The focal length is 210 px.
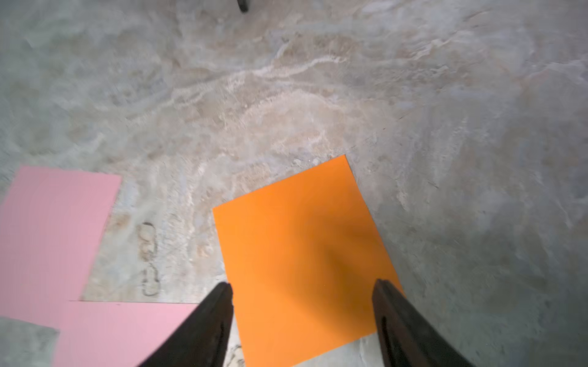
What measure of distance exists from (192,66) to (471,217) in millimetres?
285

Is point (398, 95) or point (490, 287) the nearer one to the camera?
point (490, 287)

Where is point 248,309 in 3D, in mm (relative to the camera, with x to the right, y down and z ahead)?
(-37, 87, 150)

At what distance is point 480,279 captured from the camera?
0.468ft

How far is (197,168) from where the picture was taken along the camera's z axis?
0.600ft

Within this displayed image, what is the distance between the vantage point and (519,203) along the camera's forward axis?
6.03 inches

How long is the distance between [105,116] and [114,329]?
0.614ft

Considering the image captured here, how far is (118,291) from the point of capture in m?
0.162

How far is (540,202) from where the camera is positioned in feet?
0.498

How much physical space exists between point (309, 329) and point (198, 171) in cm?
14.7

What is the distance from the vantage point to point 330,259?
0.154 m

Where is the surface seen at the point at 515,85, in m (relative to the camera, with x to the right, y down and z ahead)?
(0.186, -0.077, 0.177)

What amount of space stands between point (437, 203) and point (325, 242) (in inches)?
3.55

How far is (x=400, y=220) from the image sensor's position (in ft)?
0.516

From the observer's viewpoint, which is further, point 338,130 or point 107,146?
point 107,146

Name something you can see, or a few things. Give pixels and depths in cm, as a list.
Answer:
- orange paper (299, 241): 16.0 cm

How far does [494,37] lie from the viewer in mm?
192

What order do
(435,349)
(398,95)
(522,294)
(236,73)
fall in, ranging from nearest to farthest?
(435,349) → (522,294) → (398,95) → (236,73)
